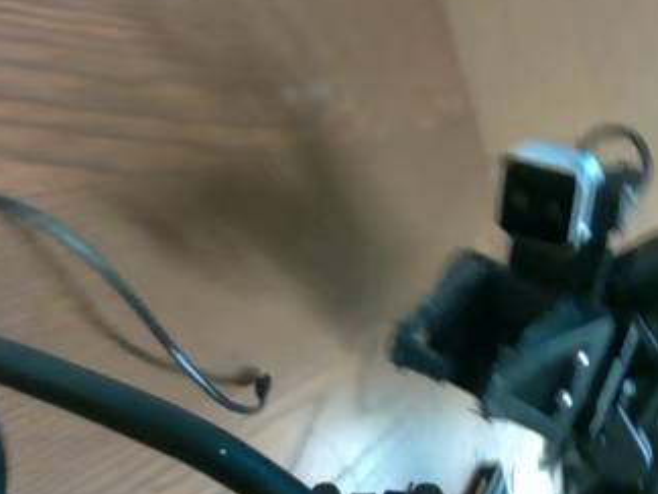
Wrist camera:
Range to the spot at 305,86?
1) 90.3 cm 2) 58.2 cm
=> 2
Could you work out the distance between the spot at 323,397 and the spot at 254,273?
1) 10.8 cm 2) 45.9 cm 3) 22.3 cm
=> 1
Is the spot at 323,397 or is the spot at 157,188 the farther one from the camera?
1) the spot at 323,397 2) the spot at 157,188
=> 1
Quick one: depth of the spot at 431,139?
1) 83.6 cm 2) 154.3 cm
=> 1
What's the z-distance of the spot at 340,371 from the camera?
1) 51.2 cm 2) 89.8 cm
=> 1
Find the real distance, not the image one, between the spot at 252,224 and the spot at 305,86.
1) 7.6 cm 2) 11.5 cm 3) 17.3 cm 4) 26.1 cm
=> 3
